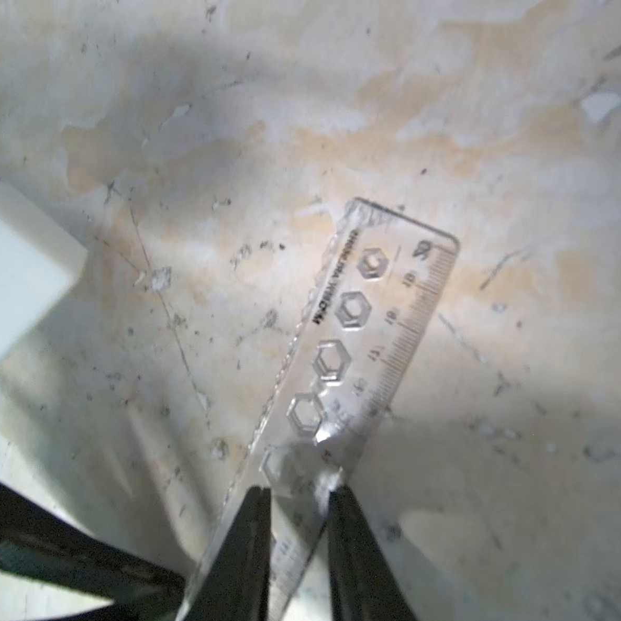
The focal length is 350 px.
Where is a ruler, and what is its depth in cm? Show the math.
Position in the image: (388, 258)
Edges: (271, 396), (368, 437)
Span in pixels = √((368 - 271)² + (437 - 396)²) = 105 px
Actual span ≈ 3.0 cm
Depth = focal length × actual span / span in pixels = 350 × 3.0 / 105 = 10.0 cm
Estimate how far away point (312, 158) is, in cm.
10.2
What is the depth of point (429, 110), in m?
0.090
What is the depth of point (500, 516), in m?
0.082
